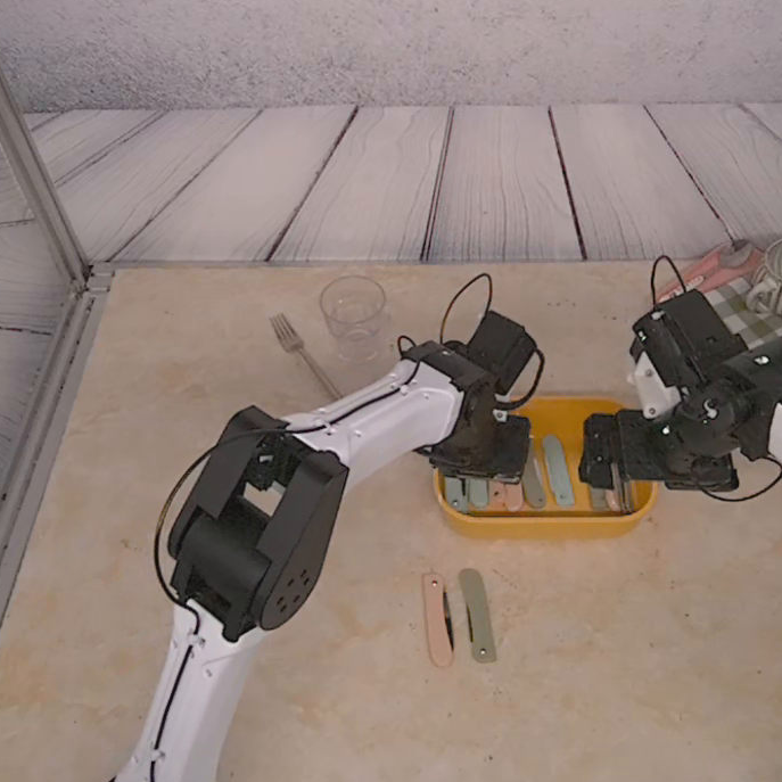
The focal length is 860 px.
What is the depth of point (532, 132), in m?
1.111
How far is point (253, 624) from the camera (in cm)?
57.3
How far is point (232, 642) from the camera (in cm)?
58.1
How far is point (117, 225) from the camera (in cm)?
122.1
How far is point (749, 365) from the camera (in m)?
0.609
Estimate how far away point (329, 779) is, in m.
0.802
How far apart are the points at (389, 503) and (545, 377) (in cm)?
25.5
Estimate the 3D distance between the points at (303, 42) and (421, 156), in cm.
21.5
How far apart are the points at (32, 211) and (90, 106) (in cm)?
18.0
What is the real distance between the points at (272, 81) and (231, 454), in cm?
61.3
